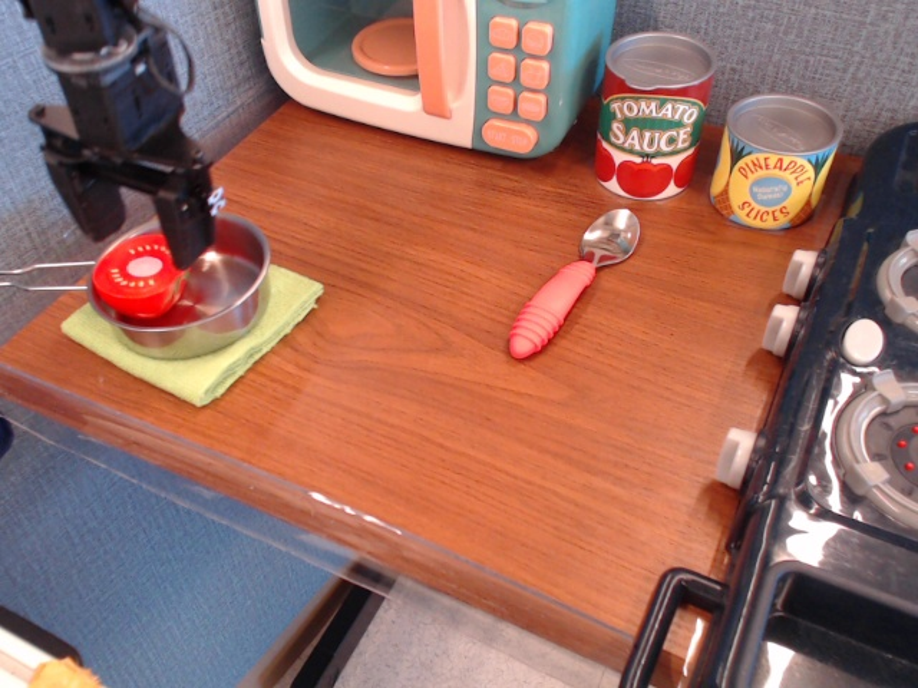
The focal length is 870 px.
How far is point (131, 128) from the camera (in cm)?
39.7
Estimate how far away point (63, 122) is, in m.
0.416
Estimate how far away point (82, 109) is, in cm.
39.1
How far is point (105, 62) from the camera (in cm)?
36.6
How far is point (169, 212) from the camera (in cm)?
40.8
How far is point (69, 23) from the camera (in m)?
0.359
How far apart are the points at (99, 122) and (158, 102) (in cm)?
3.0
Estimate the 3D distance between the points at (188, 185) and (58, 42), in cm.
7.9
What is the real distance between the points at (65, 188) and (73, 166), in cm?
1.3
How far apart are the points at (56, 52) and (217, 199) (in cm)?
9.0
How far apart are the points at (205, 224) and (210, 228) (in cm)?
0.3
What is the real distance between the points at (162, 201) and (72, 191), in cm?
6.0
